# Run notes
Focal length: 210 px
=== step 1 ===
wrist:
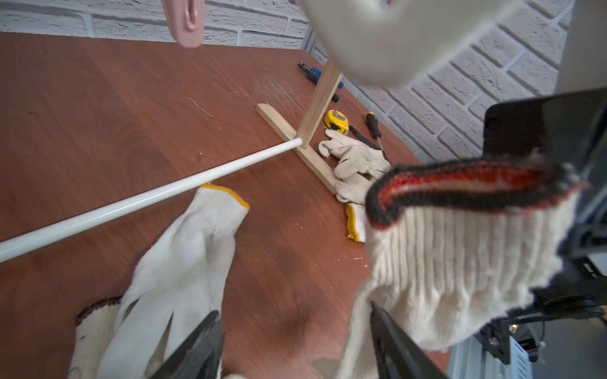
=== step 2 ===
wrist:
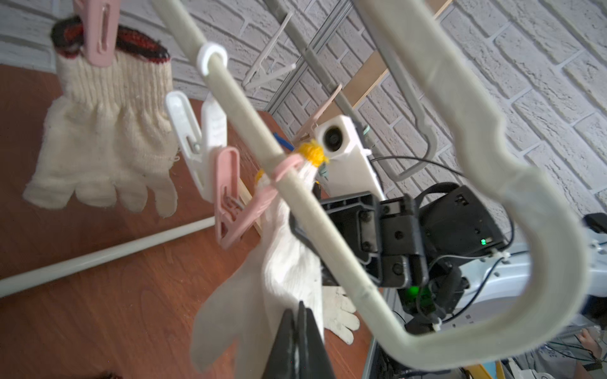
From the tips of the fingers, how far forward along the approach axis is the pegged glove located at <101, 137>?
4.7 inches or so.
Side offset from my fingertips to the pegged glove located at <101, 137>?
Looks like 6.6 inches left.
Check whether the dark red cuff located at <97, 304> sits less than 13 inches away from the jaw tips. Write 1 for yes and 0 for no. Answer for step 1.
1
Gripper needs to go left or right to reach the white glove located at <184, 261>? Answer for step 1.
left
